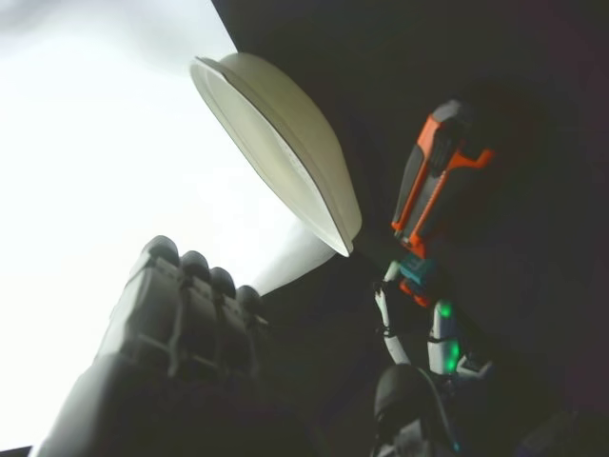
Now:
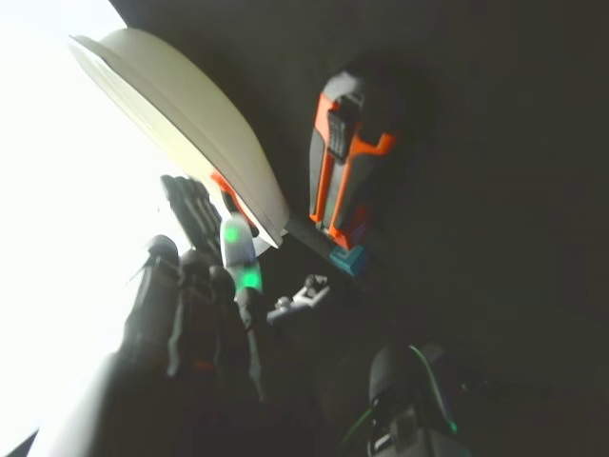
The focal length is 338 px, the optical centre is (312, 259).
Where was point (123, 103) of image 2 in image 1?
[222, 117]
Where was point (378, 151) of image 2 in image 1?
[476, 165]
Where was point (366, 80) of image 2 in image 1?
[475, 105]
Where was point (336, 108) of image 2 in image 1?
[443, 127]
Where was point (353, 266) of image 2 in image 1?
[423, 277]
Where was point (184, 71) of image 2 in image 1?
[289, 91]
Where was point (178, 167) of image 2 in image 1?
[257, 176]
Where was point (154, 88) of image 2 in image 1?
[267, 104]
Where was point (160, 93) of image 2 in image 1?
[272, 109]
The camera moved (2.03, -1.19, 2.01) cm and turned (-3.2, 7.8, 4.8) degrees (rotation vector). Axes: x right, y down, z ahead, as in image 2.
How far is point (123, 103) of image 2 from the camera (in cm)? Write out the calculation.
Match in image 1: (222, 117)
Lens distortion: too large to triangulate
Estimated depth ≈ 26.7 cm
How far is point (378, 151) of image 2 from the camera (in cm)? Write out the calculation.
Match in image 1: (476, 165)
Lens distortion: too large to triangulate
Estimated depth ≈ 11.1 cm
